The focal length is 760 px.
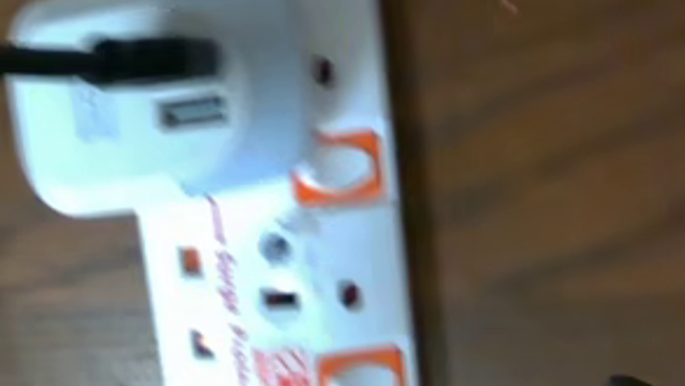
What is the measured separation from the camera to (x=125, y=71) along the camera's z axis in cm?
12.4

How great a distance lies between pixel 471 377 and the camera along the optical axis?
0.22m

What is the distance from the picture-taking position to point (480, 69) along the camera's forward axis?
0.668 ft

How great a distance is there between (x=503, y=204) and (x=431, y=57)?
4.2cm

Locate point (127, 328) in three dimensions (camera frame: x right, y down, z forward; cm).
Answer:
(-6.6, 4.2, 22.6)

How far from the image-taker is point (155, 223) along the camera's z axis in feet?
0.64

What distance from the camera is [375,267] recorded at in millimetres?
192

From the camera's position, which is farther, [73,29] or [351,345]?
[351,345]

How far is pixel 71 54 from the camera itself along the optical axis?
11.2 centimetres

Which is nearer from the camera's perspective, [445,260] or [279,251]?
[279,251]

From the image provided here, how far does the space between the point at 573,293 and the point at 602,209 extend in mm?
23

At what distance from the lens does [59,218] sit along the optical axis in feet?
0.73

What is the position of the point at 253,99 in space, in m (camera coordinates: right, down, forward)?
(-0.018, -0.019, 0.151)

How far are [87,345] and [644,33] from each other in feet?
0.57

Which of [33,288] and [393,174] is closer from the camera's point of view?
[393,174]

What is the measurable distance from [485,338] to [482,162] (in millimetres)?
47

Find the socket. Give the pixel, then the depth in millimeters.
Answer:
[281, 302], 192 millimeters

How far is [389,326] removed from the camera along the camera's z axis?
0.639 feet
